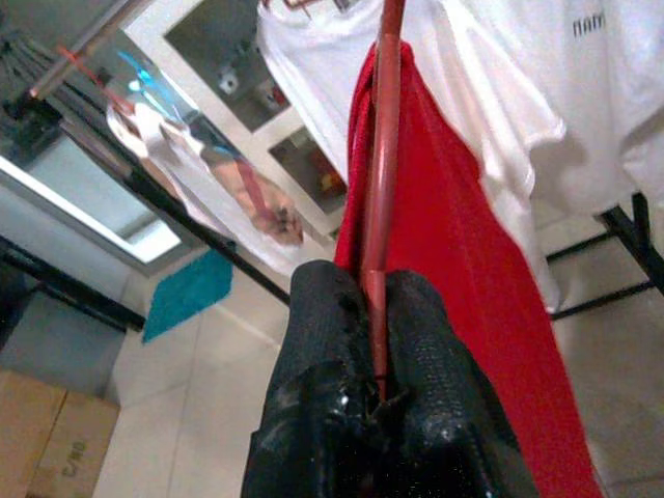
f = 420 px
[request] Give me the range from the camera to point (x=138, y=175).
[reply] 62 cm
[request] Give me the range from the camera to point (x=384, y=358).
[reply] 7 cm
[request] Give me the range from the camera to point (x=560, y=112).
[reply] 48 cm
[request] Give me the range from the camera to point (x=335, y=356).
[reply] 6 cm
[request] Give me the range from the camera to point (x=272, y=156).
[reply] 106 cm
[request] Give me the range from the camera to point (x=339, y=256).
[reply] 10 cm
